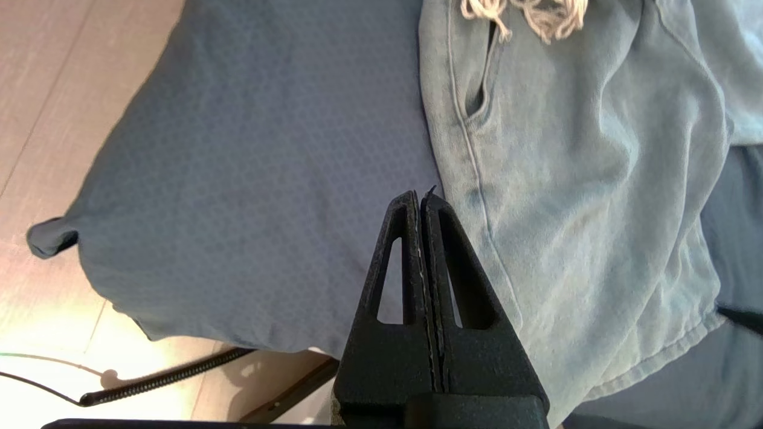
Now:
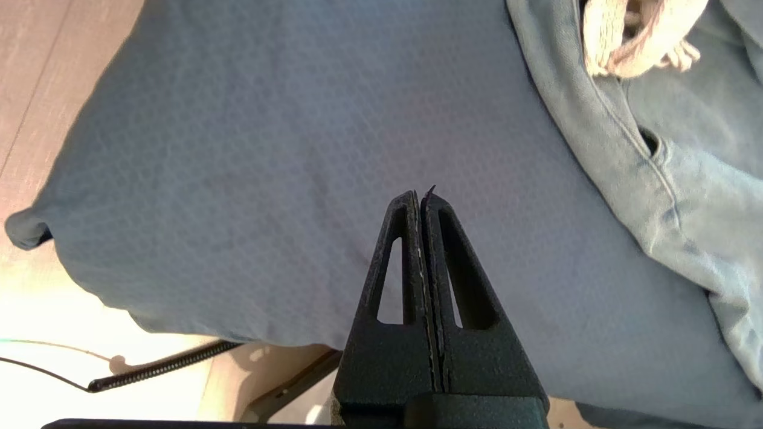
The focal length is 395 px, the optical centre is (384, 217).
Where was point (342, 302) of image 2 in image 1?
[339, 307]
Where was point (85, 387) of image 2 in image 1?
[77, 401]
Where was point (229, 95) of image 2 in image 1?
[245, 121]
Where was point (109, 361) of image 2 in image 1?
[101, 375]
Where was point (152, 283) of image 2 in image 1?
[168, 286]
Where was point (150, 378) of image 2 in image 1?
[141, 393]
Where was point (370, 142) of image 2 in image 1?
[367, 163]
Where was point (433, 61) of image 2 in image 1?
[422, 94]
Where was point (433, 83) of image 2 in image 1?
[422, 113]
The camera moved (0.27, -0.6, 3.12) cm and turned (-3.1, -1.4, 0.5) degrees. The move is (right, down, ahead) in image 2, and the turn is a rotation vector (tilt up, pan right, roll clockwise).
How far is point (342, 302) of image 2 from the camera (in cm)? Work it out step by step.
Same point in image 1: (339, 307)
Lens distortion: small
With the camera's turn undone = (339, 307) rotated by (3.1, 1.4, -0.5) degrees = (350, 285)
Disparity in y = 285 - 302 = -17 px
Pixels from centre = 285 - 217 = 68 px
Depth = (focal length * move down - pixels from centre * move ahead) / disparity = (395 * (-0.6) - 68 * 3.12) / (-17) = (-237 - 212.16) / (-17) = -449.16 / (-17) = 26.4 cm
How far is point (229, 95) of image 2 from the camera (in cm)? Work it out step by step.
Same point in image 1: (245, 121)
Lens distortion: small
With the camera's turn undone = (245, 121) rotated by (3.1, 1.4, -0.5) degrees = (253, 100)
Disparity in x = 253 - 229 = 24 px
Pixels from centre = 253 - 384 = -131 px
Depth = (focal length * move right - pixels from centre * move ahead) / disparity = (395 * 0.27 - (-131) * 3.12) / 24 = (106.65 - (-408.72)) / 24 = 515.37 / 24 = 21.5 cm
